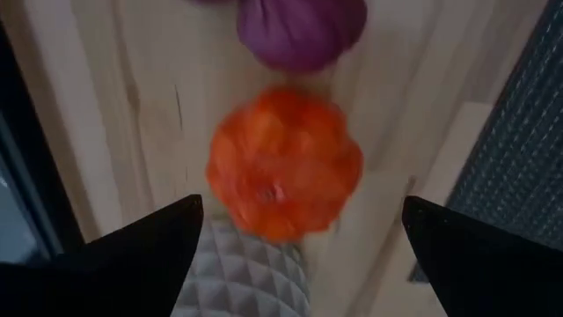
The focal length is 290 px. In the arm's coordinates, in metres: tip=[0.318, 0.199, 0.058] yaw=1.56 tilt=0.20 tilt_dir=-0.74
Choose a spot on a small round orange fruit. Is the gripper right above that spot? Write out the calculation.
Small round orange fruit: pixel (283, 163)
Going straight down, the gripper lands at: (311, 185)
Error right in the image ≈ -0.012 m
Error up in the image ≈ 0.011 m
Image right, in the arm's axes = (cos(yaw), sin(yaw)) = (cos(1.56), sin(1.56)) = (0.011, 1.000)
Image up, in the arm's axes = (-sin(yaw), cos(yaw)) = (-1.000, 0.011)
Move = error right × image right + error up × image up = -0.012 × (0.011, 1.000) + 0.011 × (-1.000, 0.011) = (-0.011, -0.012) m
New position = tip + move = (0.318, 0.199) + (-0.011, -0.012) = (0.307, 0.187) m
Distance to move = √((-0.011)² + (-0.012)²) = 0.016 m
Lined up (within 0.02 m)? 0.016 < 0.02, so yes
